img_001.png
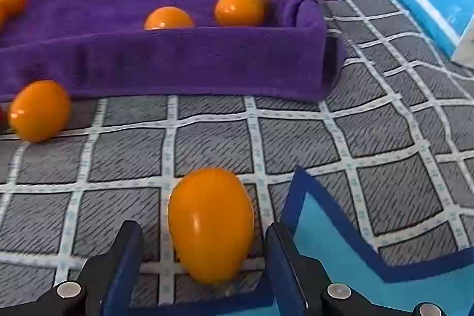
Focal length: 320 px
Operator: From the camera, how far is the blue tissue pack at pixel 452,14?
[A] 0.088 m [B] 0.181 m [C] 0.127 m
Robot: [B] 0.181 m
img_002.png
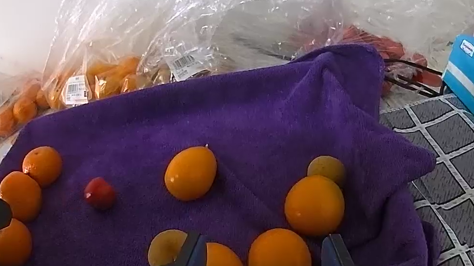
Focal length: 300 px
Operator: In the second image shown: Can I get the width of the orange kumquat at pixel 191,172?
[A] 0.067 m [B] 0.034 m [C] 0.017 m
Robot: [B] 0.034 m
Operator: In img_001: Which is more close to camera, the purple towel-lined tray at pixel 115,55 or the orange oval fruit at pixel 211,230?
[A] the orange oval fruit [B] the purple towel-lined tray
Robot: [A] the orange oval fruit
